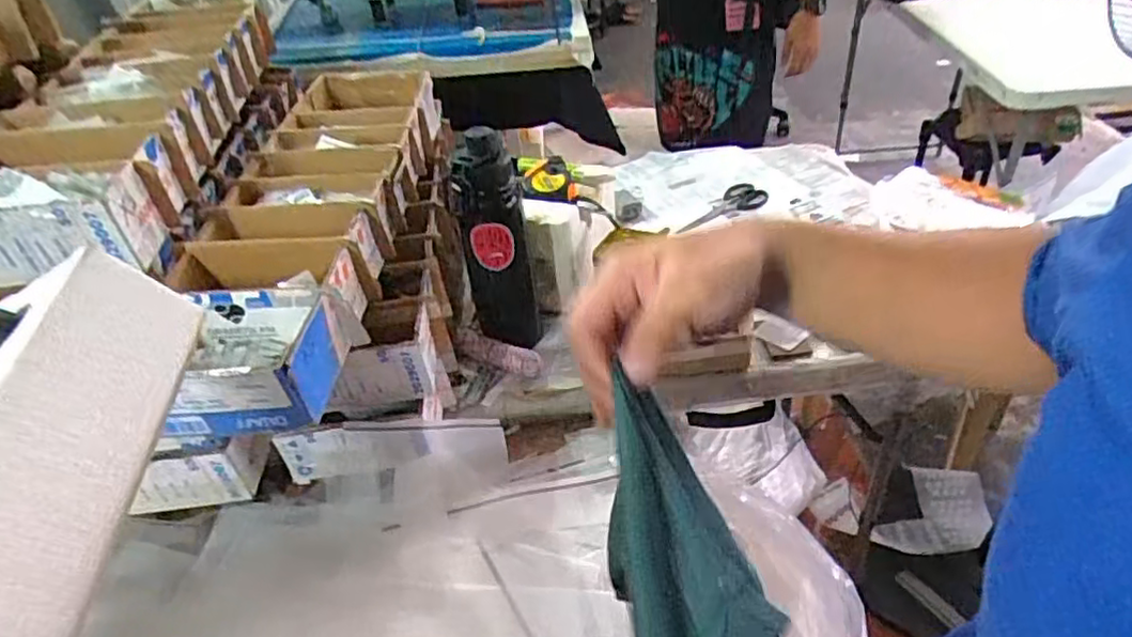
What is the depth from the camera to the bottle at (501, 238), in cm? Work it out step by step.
Opposite edges: (473, 128), (519, 348)
Physical span across the line of sight ≈ 27.3 cm
Apparent span = sqrt((519 - 473)^2 + (348 - 128)^2) = 225 px
Focal length ≈ 700 px
Distance = focal length * physical span / apparent span = 700 * 27.3 / 225 = 84.9 cm
